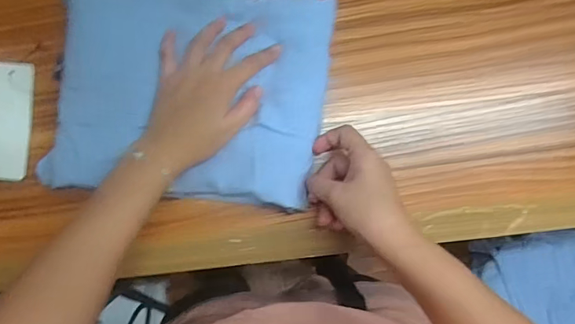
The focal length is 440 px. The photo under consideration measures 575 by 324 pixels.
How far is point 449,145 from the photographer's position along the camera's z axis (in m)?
0.474

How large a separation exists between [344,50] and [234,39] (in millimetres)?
122

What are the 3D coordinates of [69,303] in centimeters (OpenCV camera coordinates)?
(-14.9, 9.6, 28.2)

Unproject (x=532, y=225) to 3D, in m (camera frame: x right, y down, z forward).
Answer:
(0.233, 0.062, 0.467)

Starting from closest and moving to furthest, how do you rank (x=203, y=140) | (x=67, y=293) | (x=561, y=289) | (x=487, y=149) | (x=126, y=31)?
(x=67, y=293) → (x=203, y=140) → (x=126, y=31) → (x=487, y=149) → (x=561, y=289)

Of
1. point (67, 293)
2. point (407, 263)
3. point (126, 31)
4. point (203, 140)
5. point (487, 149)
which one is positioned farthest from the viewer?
point (487, 149)

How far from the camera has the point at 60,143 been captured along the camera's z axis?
410 mm

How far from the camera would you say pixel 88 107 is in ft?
1.372

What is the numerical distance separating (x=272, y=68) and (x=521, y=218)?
0.281m

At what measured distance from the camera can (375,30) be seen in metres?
0.493

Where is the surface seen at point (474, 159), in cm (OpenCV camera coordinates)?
(18.2, -0.2, 47.3)

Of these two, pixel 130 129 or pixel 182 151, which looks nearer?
pixel 182 151

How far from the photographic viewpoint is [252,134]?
411 millimetres

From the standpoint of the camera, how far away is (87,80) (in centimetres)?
41.8

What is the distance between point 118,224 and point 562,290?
0.924 meters

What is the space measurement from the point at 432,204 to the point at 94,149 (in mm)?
339

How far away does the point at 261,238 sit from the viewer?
0.450 meters

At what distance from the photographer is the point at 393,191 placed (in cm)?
38.7

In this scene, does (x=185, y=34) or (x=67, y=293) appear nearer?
(x=67, y=293)

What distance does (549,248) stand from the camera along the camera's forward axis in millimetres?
953

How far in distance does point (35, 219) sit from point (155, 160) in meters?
0.238

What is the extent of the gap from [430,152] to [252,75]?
19.5cm

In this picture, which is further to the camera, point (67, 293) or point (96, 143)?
point (96, 143)
